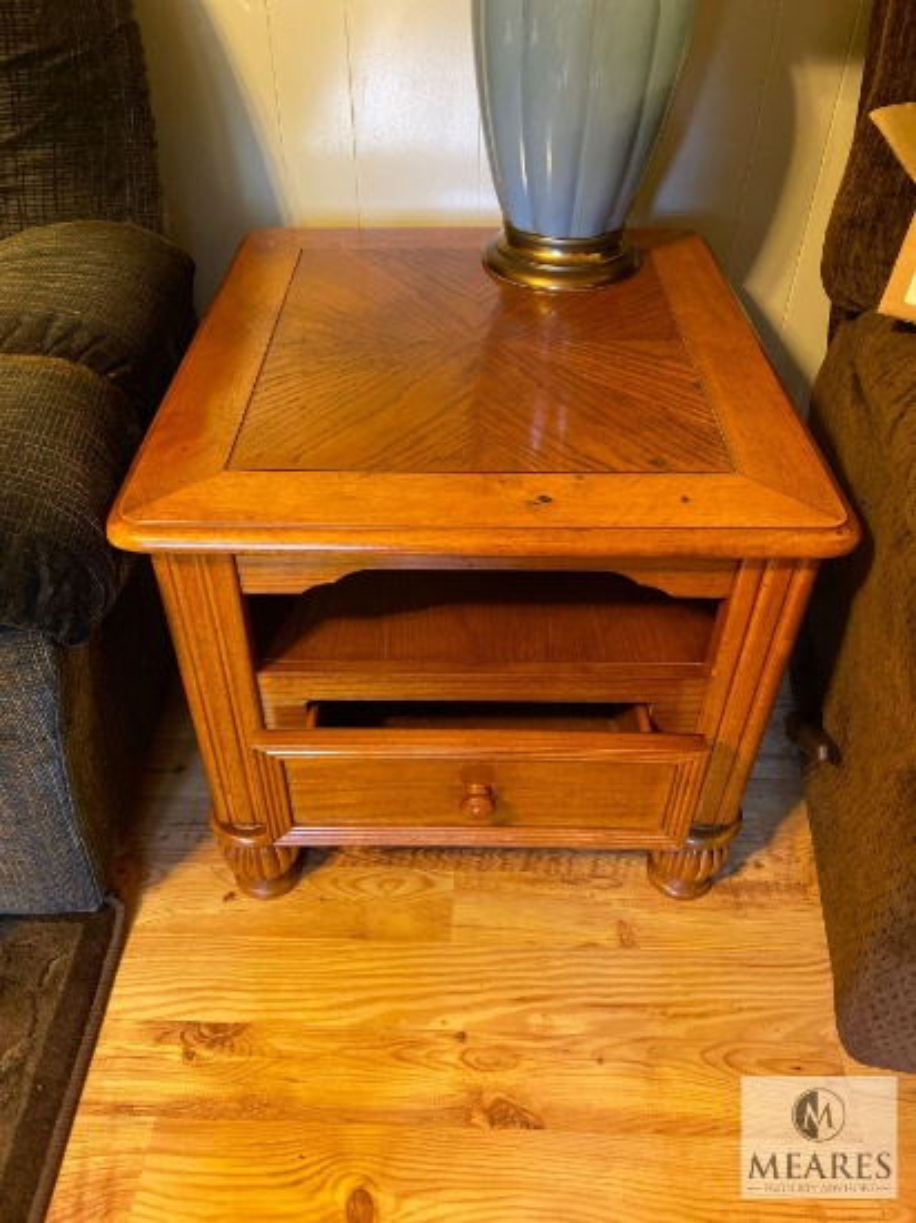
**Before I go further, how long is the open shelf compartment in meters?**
approximately 0.43 m

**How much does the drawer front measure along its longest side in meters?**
approximately 0.40 m

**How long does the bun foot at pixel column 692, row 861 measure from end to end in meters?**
approximately 0.11 m

